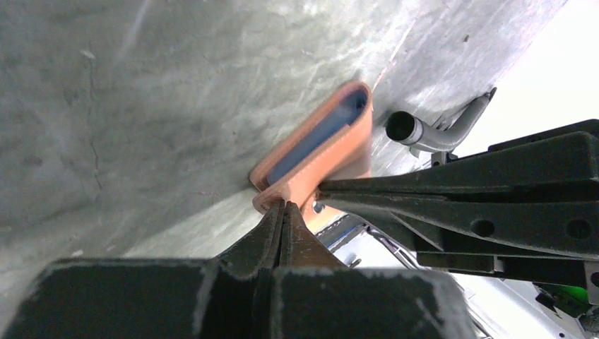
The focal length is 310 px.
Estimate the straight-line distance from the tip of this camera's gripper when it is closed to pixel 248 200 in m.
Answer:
0.02

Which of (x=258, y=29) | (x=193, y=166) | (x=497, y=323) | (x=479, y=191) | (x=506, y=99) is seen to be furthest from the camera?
(x=497, y=323)

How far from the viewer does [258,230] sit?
103 millimetres

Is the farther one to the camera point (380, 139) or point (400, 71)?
point (380, 139)

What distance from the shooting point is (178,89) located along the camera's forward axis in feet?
0.28

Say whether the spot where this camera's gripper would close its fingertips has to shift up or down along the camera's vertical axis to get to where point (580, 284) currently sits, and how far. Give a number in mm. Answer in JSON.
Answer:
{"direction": "down", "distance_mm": 34}

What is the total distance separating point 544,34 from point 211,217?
0.78 meters

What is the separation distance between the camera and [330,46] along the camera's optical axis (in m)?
0.12

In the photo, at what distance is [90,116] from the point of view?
0.07m

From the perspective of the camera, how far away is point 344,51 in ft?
0.43

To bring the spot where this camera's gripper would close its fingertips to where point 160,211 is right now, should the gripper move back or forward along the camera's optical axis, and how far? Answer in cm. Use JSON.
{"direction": "back", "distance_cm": 3.4}

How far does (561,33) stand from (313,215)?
72.2cm

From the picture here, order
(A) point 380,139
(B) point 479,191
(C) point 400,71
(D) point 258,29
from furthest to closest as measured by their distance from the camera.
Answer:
(A) point 380,139
(C) point 400,71
(B) point 479,191
(D) point 258,29

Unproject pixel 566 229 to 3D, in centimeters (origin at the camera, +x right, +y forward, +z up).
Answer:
(10.9, 12.3, -2.4)

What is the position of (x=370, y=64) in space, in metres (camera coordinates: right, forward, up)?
(0.037, 0.157, 0.055)

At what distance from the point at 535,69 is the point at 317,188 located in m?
0.71

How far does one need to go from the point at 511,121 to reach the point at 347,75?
0.70m

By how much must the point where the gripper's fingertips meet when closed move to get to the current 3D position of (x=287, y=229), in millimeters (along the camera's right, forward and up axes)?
(2, -45, -2)

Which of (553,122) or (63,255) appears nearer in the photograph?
(63,255)

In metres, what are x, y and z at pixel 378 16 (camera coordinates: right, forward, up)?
(0.035, 0.132, 0.067)

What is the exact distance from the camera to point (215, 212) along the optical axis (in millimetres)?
144

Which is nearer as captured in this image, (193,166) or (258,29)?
(258,29)

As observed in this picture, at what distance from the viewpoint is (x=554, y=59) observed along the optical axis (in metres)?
0.61

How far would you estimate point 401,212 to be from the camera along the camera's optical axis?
15.6 centimetres

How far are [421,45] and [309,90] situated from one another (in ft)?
0.34

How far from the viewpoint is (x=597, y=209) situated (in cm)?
11.8

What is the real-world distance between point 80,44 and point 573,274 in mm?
206
